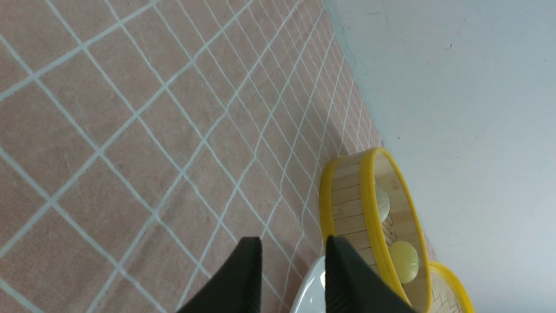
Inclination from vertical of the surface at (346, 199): 2 degrees
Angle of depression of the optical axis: 27 degrees
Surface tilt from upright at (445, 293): 55 degrees
